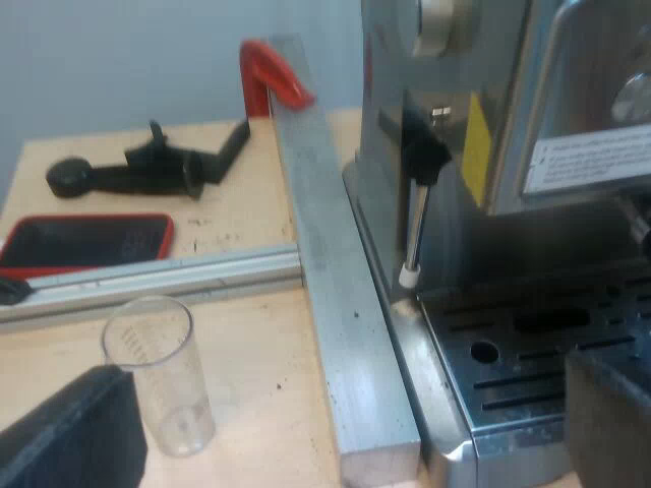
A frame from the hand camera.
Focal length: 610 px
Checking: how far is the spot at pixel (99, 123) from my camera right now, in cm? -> 78.2 cm.
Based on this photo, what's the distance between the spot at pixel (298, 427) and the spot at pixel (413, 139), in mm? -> Best guess: 222 mm.
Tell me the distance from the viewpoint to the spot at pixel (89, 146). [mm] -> It's roughly 692 mm from the lens.
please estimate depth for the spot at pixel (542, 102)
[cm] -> Its depth is about 22.4 cm.
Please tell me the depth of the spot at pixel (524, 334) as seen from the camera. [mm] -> Estimated at 429 mm.
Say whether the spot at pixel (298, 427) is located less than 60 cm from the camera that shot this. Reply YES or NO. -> YES
